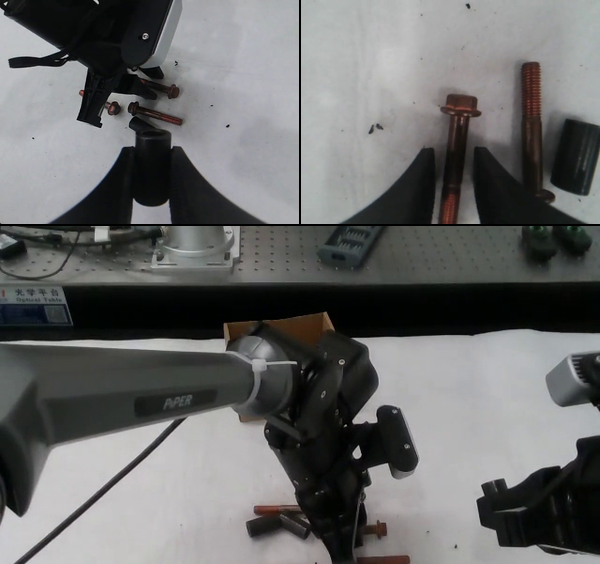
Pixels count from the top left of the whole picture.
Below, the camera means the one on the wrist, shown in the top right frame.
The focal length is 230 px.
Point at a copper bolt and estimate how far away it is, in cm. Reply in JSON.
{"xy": [457, 153], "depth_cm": 11.3}
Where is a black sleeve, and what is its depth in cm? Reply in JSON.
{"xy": [576, 156], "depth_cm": 11.1}
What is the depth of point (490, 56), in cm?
12.3
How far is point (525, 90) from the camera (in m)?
0.117
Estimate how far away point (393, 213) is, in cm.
6.4
